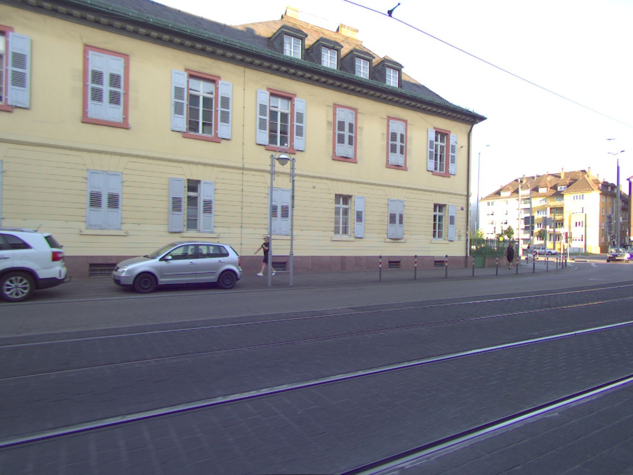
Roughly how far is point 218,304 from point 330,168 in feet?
37.4

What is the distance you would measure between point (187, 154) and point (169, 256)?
5423 millimetres

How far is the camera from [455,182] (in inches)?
941

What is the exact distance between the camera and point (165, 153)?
1476cm

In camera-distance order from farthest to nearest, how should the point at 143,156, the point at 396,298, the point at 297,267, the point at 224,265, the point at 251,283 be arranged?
the point at 297,267, the point at 143,156, the point at 251,283, the point at 224,265, the point at 396,298

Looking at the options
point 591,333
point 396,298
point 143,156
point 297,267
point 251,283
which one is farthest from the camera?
point 297,267

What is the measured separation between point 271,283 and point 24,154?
29.7 ft

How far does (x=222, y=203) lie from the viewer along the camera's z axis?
1607 centimetres

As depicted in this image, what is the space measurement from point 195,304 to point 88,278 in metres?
6.24

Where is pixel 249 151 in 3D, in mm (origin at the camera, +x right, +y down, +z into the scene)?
(-2915, -3549, 16709)

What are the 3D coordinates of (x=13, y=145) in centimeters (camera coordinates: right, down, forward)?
(-986, -289, 1230)

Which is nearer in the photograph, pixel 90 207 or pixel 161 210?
pixel 90 207

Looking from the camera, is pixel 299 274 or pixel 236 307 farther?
pixel 299 274

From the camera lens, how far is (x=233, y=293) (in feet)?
35.7

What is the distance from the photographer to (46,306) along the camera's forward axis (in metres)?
8.35

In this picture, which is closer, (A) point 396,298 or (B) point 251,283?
(A) point 396,298

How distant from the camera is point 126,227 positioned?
556 inches

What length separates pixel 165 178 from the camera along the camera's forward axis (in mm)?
14820

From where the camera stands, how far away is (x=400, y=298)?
1006cm

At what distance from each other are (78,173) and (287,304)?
30.8 ft

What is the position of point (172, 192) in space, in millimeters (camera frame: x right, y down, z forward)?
(-5591, -1679, 14911)

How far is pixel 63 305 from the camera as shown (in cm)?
837

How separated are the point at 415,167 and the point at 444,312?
15.4m
